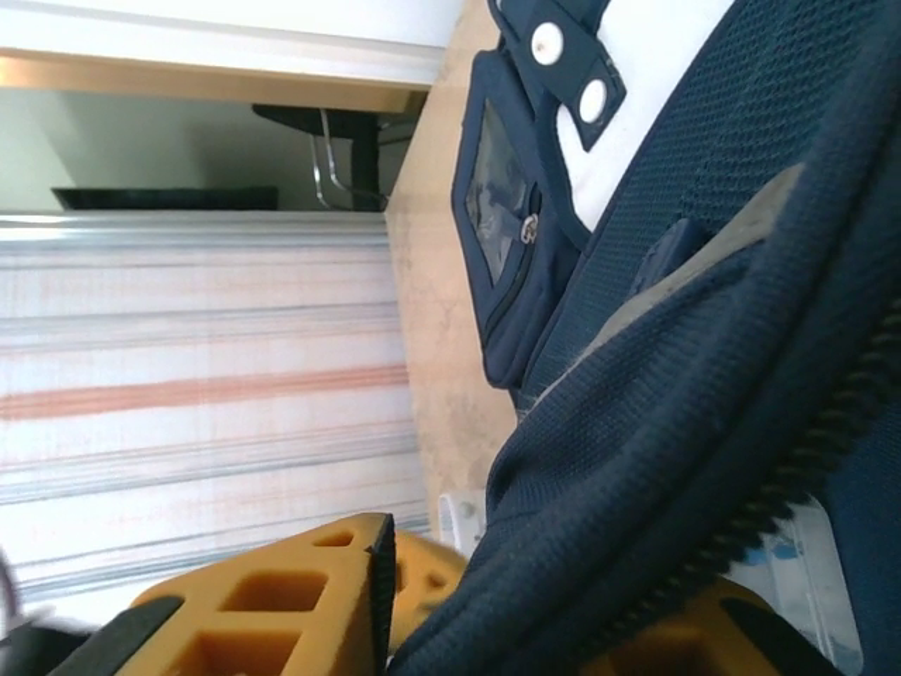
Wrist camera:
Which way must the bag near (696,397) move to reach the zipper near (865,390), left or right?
Right
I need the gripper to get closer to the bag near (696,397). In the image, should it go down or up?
Up
